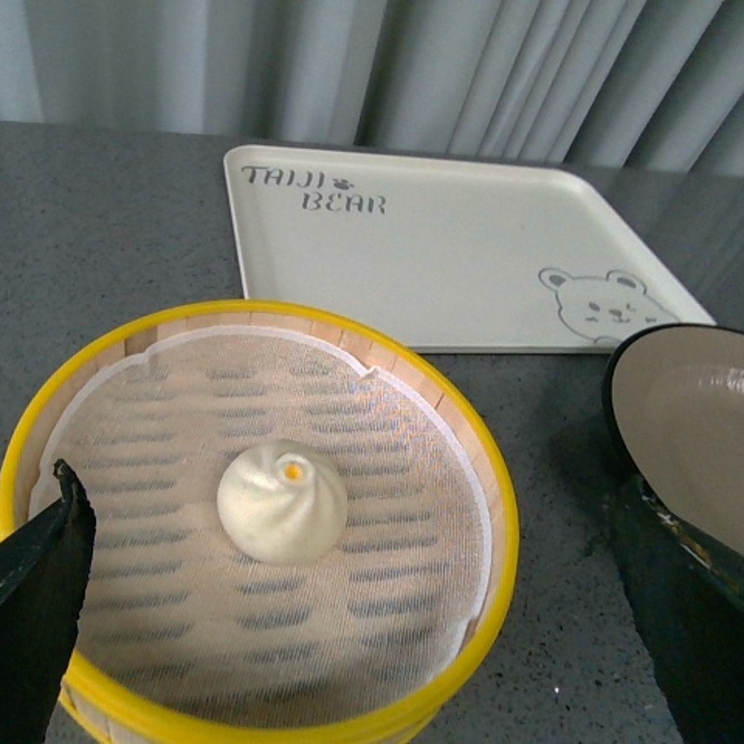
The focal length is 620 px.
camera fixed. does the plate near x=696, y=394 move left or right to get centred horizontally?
left
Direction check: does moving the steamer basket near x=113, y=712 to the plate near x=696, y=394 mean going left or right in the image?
right
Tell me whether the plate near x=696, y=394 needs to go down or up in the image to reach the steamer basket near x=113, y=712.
down
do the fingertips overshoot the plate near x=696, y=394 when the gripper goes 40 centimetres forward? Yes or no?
yes
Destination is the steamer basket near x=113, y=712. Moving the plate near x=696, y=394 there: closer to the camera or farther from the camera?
closer
